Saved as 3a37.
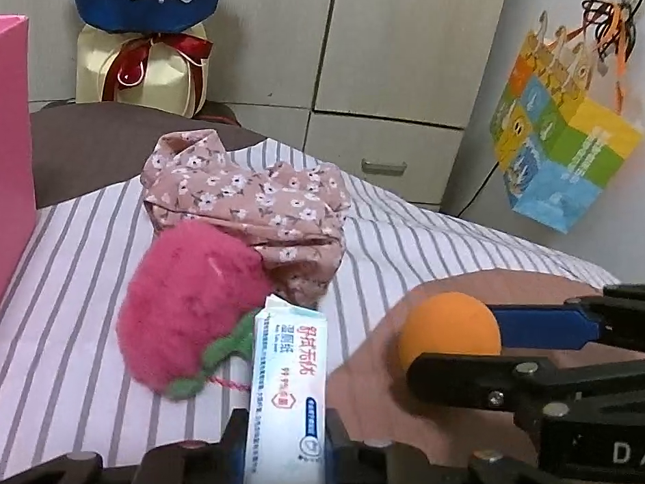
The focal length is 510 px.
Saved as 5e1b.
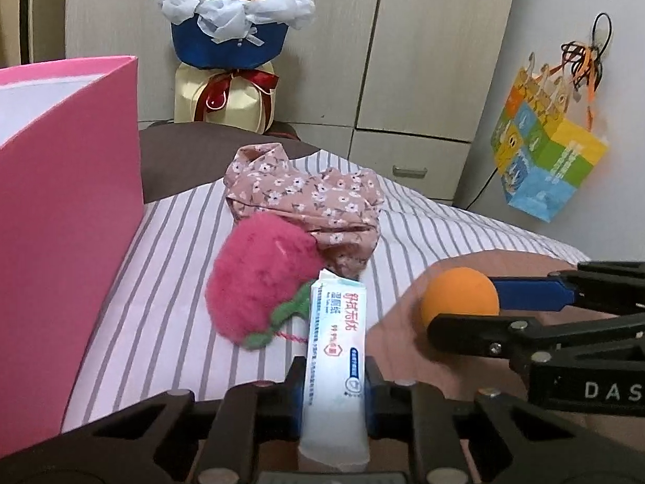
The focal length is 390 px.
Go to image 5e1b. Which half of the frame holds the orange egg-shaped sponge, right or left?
Right.

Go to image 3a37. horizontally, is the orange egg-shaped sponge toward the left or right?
Right.

